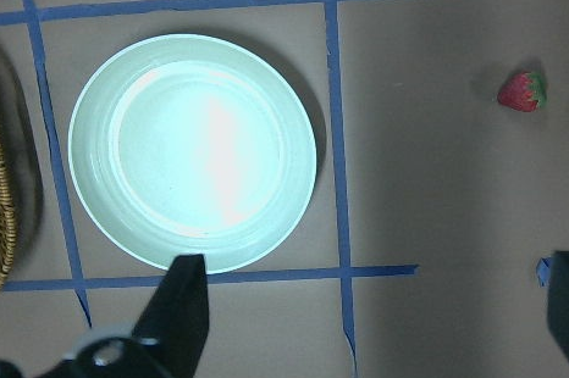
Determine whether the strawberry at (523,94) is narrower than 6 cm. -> Yes.
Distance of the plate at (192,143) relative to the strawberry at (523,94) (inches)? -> They're about 10.3 in apart.
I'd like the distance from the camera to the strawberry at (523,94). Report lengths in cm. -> Depth: 42.7 cm.
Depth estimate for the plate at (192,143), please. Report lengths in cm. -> 46.6 cm from the camera.
